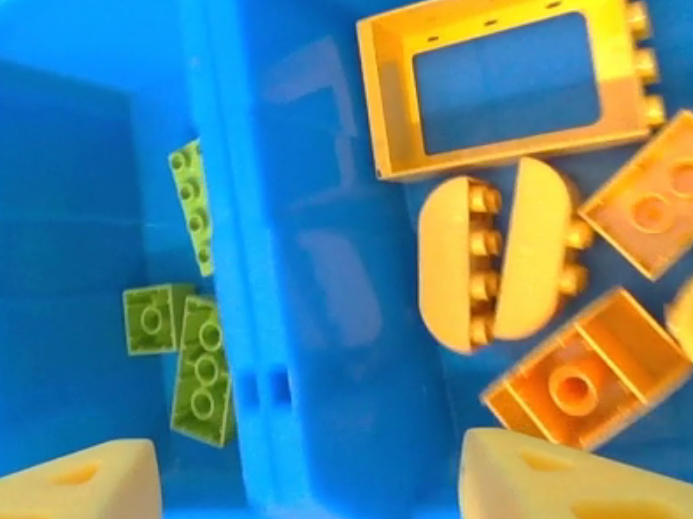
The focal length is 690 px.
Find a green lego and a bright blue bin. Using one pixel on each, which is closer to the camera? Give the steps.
Green lego: at (202, 388), depth ≈ 32.1 cm
Bright blue bin: at (199, 13), depth ≈ 21.7 cm
Depths: 21.7 < 32.1
Closer: bright blue bin
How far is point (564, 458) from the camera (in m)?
0.080
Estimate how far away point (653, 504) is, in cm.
7.0
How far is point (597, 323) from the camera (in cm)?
21.8
